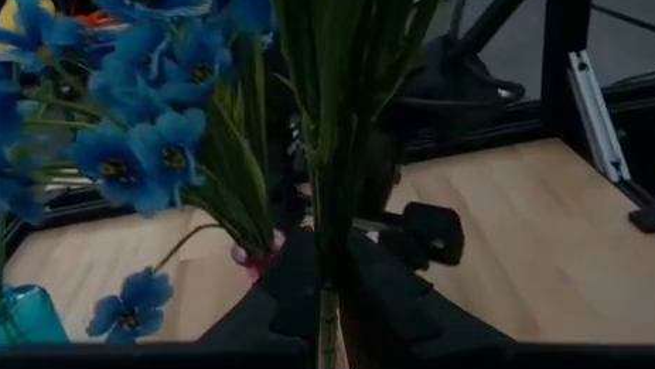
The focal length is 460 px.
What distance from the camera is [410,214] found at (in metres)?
0.348

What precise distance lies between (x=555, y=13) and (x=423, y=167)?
222 mm

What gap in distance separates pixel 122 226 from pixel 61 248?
0.261 feet

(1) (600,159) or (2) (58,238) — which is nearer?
(1) (600,159)

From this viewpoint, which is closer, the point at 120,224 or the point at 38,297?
the point at 38,297

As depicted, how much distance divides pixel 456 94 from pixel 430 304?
29.5cm

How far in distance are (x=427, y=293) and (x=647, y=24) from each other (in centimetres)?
362.6

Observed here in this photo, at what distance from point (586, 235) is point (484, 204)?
0.324 feet

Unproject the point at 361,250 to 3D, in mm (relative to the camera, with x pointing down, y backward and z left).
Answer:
(13, -93, -7)

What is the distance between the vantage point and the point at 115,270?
0.511 meters

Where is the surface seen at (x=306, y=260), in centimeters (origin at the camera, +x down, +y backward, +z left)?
(1.4, -8.7, 0.4)

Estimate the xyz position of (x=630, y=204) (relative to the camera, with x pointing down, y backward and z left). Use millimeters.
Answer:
(19, -468, -296)

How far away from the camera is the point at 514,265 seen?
42.6cm

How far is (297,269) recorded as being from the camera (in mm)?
82

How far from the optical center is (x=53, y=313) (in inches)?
15.21

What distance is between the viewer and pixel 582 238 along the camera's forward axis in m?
0.440

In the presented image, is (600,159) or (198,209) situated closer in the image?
(600,159)

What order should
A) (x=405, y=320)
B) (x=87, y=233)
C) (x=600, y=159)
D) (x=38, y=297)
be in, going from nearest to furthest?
(x=405, y=320) → (x=38, y=297) → (x=600, y=159) → (x=87, y=233)

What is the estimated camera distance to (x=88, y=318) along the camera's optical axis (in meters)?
0.454

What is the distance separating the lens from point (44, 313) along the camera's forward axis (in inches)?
14.78

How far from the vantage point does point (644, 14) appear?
3048 millimetres

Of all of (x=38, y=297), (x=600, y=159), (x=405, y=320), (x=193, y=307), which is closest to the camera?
(x=405, y=320)

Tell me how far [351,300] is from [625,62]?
302.0 cm
